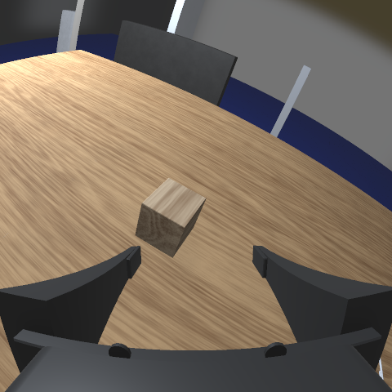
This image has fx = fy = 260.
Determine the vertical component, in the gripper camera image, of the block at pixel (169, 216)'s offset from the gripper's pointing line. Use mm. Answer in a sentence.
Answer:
In the wrist camera image, the vertical offset of the block at pixel (169, 216) from the gripper's pointing line is 8 mm up.
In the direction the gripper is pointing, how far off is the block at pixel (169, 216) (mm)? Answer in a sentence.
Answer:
The fingertips would come level with the block at pixel (169, 216) after a forward move of 105 mm.
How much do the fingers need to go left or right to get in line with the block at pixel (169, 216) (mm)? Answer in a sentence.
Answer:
Measured sideways from the fingers, the position of the block at pixel (169, 216) is 28 mm left.
